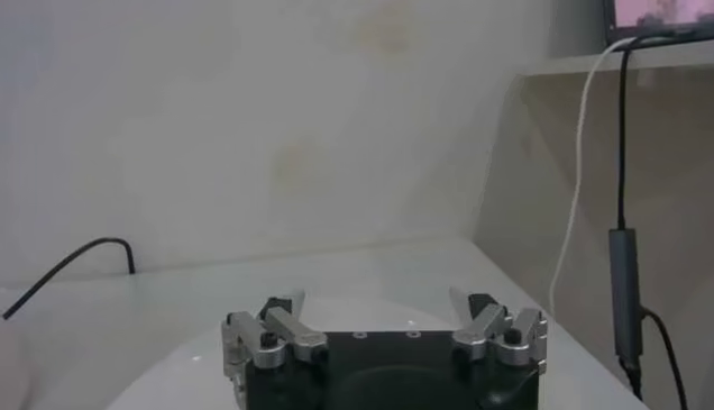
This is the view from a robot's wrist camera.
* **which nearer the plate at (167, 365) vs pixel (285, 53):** The plate at (167, 365)
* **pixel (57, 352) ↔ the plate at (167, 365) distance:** 16.9 cm
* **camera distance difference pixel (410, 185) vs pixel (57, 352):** 18.9 cm
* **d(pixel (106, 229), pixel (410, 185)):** 45.8 cm
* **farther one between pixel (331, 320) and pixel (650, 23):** Pixel (650, 23)
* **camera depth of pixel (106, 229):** 54.1 cm
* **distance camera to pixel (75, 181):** 51.9 cm
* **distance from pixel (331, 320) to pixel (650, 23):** 56.6 cm
